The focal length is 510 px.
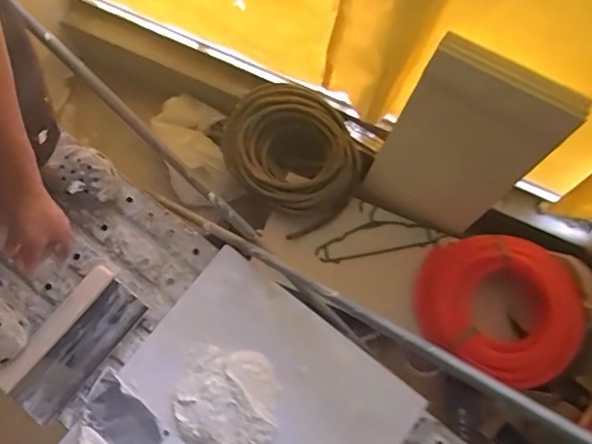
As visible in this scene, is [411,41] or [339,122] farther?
[339,122]

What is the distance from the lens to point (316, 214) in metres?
1.531

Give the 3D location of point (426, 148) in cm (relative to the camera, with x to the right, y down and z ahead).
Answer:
(36.4, -20.6, 144.8)

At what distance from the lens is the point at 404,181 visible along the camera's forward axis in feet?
5.182

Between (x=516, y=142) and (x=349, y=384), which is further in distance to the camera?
(x=516, y=142)

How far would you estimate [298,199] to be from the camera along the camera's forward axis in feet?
5.047

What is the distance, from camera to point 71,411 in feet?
2.605

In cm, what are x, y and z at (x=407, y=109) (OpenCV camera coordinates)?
(30.0, -30.6, 139.6)

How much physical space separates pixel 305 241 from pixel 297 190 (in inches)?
6.16

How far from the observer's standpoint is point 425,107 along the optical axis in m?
1.342

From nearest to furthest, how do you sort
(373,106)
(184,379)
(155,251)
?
(184,379), (155,251), (373,106)

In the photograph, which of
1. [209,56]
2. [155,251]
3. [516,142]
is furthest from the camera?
[209,56]

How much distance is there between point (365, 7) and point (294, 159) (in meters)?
0.554

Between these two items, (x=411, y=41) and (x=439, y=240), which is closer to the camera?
(x=411, y=41)

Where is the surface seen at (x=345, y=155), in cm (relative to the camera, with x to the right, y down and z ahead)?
(14.9, -20.0, 155.3)

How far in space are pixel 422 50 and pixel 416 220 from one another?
0.575 metres

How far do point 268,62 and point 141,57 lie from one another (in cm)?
48.4

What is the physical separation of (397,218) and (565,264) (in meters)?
0.467

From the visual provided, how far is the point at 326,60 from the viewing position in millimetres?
1468

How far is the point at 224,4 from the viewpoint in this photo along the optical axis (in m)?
1.431

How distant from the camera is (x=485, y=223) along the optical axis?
159.1cm

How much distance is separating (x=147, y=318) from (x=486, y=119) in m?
0.898

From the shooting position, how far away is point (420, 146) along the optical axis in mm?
1457
